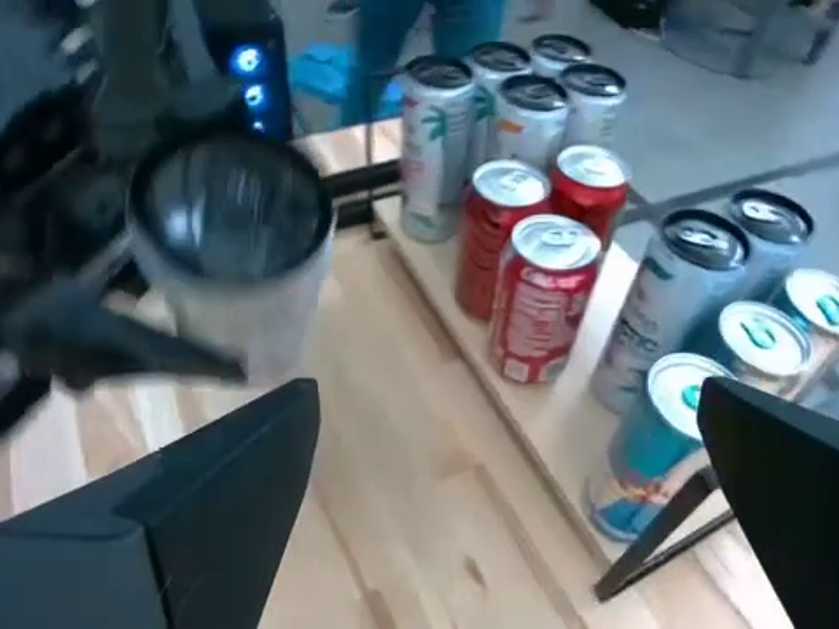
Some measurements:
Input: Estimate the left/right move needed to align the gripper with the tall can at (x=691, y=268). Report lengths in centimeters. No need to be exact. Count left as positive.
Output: -12
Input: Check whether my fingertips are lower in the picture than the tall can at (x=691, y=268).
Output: yes
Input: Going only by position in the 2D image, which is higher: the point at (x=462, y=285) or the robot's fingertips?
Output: the point at (x=462, y=285)
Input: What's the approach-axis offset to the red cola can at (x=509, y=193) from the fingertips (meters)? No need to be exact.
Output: 0.31
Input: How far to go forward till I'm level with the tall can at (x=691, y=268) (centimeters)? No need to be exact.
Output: 21
